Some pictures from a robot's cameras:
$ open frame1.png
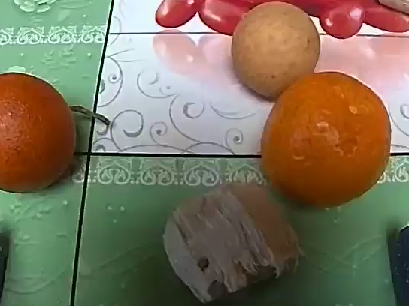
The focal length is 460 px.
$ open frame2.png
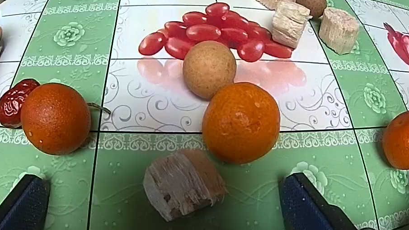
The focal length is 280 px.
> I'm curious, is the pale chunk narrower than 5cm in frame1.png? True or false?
true
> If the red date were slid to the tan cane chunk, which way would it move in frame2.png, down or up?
down
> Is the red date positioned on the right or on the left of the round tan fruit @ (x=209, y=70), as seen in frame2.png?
left
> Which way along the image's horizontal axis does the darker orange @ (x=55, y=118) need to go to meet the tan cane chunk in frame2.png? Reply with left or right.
right
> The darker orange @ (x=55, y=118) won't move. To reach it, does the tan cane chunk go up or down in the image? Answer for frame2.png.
up
